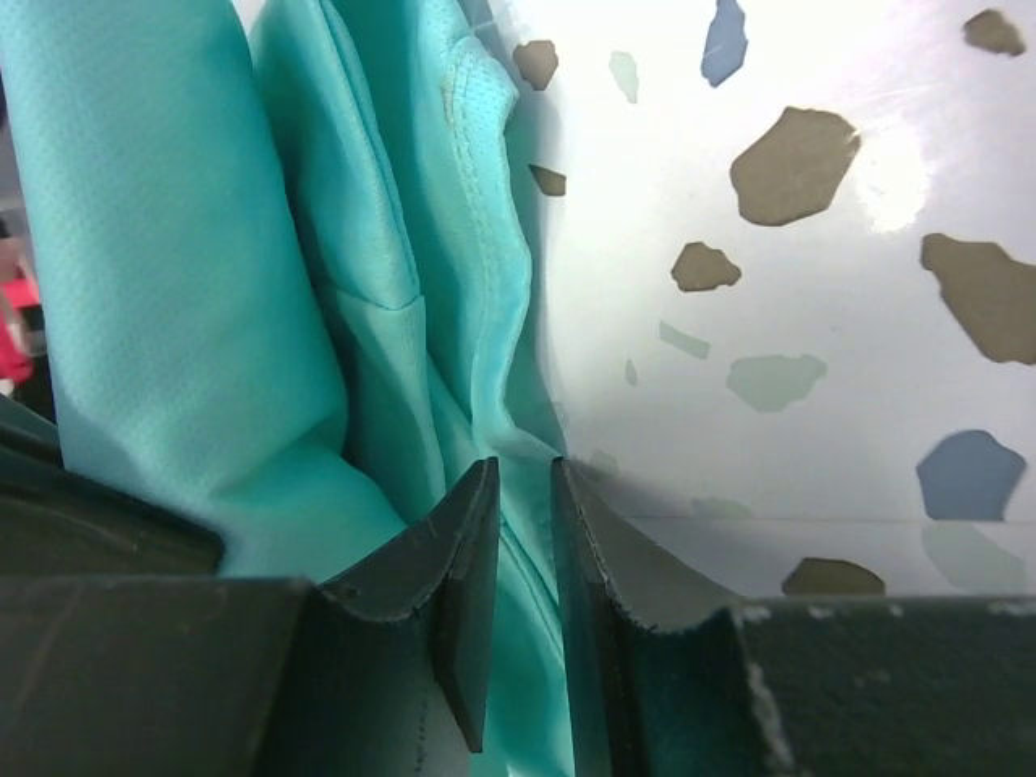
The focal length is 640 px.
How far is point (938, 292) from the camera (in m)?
0.08
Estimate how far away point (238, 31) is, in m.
0.12
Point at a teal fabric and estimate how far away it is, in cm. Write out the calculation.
Location: (285, 266)
Opposite edges: (58, 411), (514, 363)
Apparent size = √((514 − 58)² + (411 − 363)²) = 459 px
Physical size ≈ 8.2 cm
Distance from the camera = focal length × physical size ÷ apparent size = 640 × 8.2 ÷ 459 = 11.4 cm
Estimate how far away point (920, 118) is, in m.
0.08
